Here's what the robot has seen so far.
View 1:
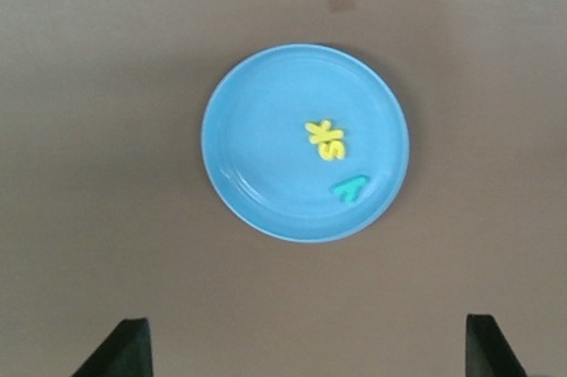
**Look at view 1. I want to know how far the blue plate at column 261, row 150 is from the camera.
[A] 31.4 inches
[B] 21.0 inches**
B

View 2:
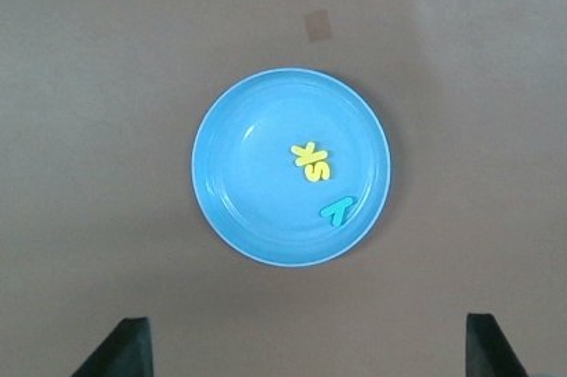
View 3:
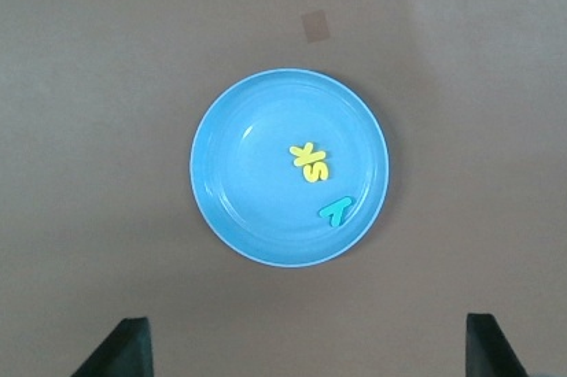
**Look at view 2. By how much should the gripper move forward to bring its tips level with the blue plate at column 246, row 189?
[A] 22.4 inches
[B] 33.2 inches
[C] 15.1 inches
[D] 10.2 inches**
C

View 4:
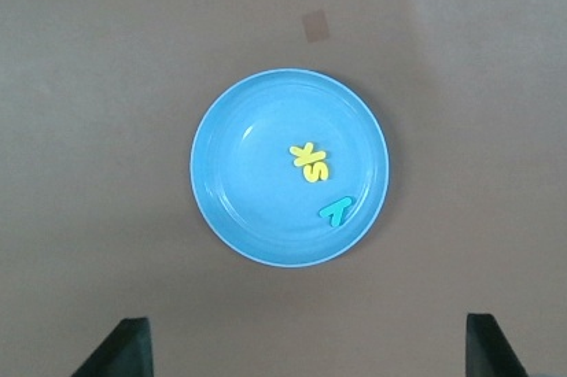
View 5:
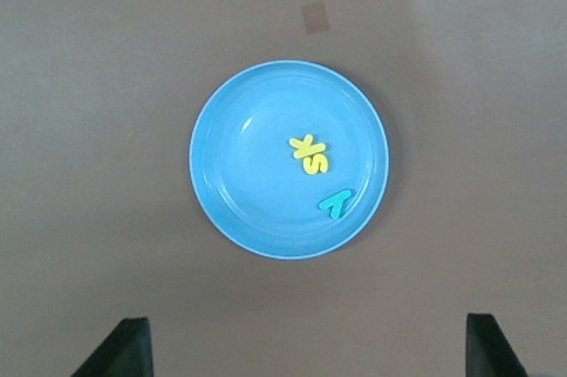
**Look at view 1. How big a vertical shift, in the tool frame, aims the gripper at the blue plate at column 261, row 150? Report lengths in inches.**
0.2 inches up

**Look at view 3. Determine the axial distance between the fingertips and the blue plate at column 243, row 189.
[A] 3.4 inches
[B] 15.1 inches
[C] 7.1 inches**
B

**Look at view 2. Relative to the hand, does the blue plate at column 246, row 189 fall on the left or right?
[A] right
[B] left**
B

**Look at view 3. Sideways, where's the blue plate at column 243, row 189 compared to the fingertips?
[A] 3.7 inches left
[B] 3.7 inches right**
A

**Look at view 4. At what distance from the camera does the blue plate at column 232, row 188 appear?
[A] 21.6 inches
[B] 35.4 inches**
A

